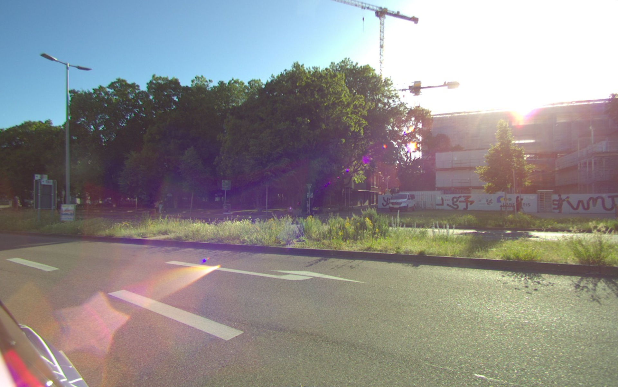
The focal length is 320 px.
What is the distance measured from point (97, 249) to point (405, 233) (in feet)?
31.1

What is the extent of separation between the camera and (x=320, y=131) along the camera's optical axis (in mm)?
29836

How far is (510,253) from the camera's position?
6.63 m

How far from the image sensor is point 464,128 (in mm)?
72756

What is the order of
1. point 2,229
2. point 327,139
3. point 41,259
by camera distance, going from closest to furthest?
point 41,259 → point 2,229 → point 327,139

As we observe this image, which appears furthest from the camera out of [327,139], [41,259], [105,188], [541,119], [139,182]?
[541,119]

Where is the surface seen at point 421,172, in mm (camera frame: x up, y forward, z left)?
(3241, 52506, -19249)

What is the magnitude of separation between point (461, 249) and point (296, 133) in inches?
1067

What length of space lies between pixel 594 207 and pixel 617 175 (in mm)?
6186

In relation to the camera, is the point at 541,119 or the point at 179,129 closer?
the point at 179,129

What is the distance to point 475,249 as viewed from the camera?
24.8 ft

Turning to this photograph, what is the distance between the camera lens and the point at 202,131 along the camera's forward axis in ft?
143

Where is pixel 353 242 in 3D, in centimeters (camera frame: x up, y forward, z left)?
(-131, 875, -134)

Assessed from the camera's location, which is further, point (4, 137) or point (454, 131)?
point (454, 131)

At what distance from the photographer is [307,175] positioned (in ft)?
117

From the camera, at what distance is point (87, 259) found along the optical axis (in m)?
8.39

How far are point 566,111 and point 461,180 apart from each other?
37.1m

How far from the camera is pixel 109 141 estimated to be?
44.6m

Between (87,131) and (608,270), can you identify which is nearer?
(608,270)

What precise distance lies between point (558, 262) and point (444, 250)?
1953 mm

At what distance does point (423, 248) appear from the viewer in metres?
7.34

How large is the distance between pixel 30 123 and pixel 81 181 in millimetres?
30986

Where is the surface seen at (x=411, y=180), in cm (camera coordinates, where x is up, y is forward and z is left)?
(188, 5334, -1775)
